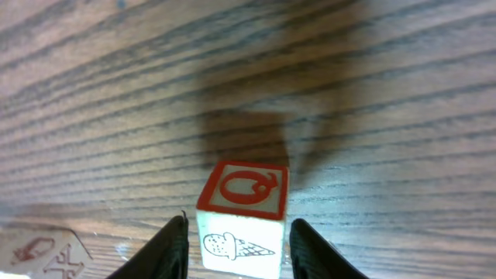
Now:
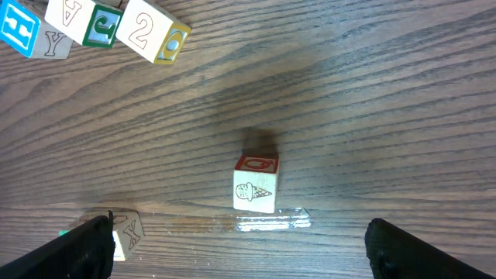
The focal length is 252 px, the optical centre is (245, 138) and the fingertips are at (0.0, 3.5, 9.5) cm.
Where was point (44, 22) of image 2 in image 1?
out of view
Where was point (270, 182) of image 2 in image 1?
[270, 233]
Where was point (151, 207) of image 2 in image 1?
[90, 226]
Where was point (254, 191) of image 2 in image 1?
[240, 247]
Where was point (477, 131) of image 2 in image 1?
out of view
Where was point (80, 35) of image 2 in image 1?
out of view
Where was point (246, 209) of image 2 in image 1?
[227, 271]
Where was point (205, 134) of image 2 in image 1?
[149, 122]
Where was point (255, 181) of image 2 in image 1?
[241, 230]
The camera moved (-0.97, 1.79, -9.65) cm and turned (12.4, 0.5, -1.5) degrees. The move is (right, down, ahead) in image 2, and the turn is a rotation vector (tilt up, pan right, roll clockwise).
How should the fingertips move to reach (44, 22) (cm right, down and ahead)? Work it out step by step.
In image 1: out of view, so can't triangulate
Depth ≈ 17.0 cm
Right of the camera ≈ -13.7 cm
Down from the camera ≈ -8.0 cm
Offset = (right, down, depth) - fingertips = (-13.7, -8.0, 17.0) - (0.0, 3.5, 9.5) = (-13.7, -11.5, 7.5) cm
If I closed now, would that point be between the fingertips? no
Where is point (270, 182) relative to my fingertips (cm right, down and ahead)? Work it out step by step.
In image 1: (270, 233)
Lens distortion: small
With the camera's turn undone = (270, 233) rotated by (-12.4, -0.5, 1.5) degrees = (267, 303)
Shift in y = 303 - 182 = 121 px
Pixels from centre = 303 - 138 = 165 px
Depth = (focal length × move down - pixels from centre × move ahead) / shift = (252 × 1.79 - 165 × (-9.65)) / 121 = (451.08 - (-1592.25)) / 121 = 2043.33 / 121 = 16.9 cm
Right of the camera = (x - centre x) × depth / focal length = (270 - 245) × 16.9 / 252 = 1.7 cm
Down from the camera = (y - centre y) × depth / focal length = (182 - 138) × 16.9 / 252 = 3.0 cm
Offset = (right, down, depth) - fingertips = (1.7, 3.0, 16.9) - (0.0, 3.5, 9.5) = (1.7, -0.5, 7.4) cm
If I closed now, would that point be between the fingertips? no
